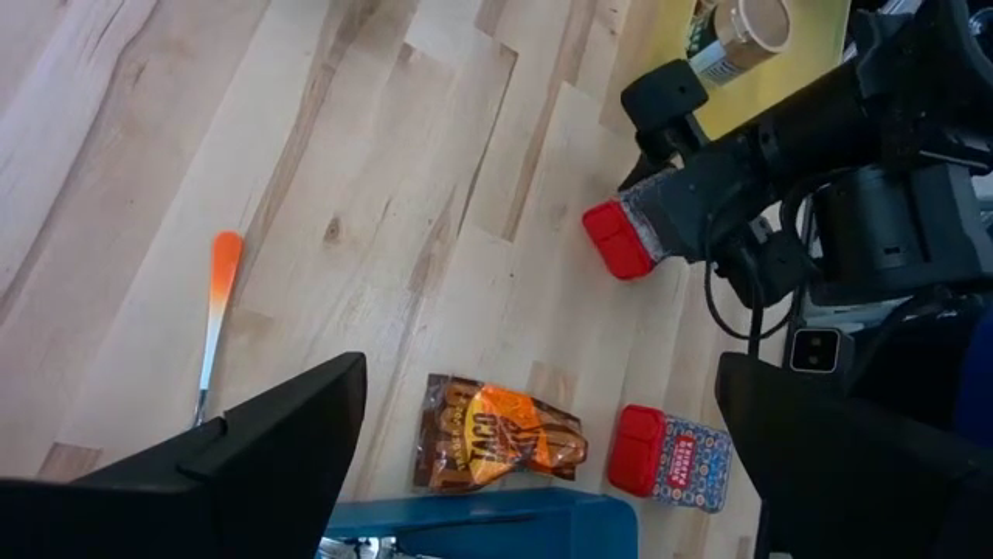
Which direction would be a mistaken instruction for sliding from the orange-handled utensil at (222, 272) over to the red lid at (619, 239) in this image, left or right?
left
To pass between the red lid at (619, 239) and the orange-handled utensil at (222, 272) without going around either, which side of the red lid at (619, 239) should the fingers skim past, left or right?
left
